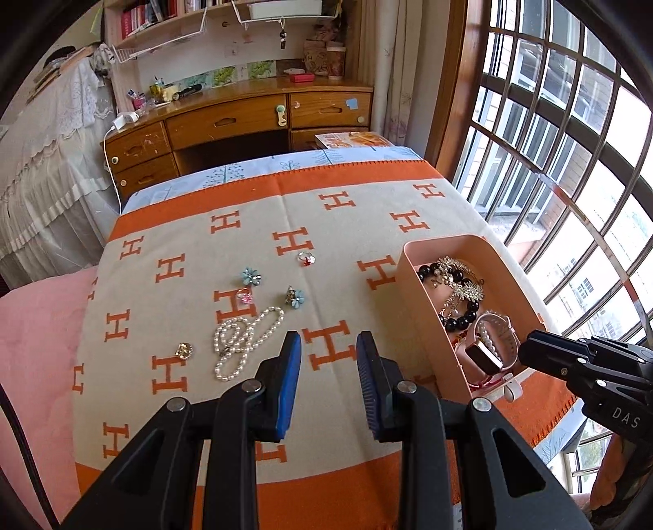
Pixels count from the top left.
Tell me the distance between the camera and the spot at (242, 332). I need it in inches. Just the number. 9.6
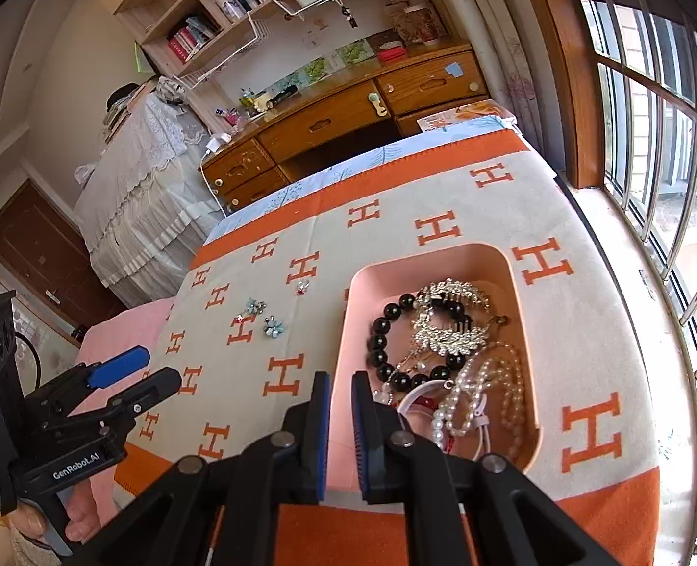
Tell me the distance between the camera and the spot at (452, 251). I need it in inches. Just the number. 8.9
